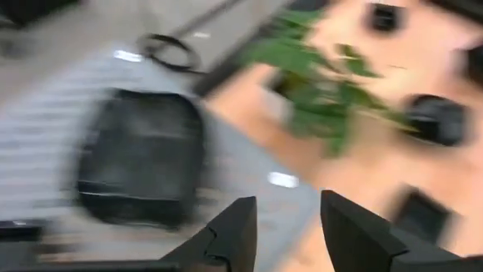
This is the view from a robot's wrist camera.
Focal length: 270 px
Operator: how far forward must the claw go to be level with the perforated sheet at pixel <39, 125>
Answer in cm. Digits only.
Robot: 9.6
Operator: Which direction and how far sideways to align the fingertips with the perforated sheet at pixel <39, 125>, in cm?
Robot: 17.5 left
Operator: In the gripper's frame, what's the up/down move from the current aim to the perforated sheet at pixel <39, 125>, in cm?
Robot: 0.7 up
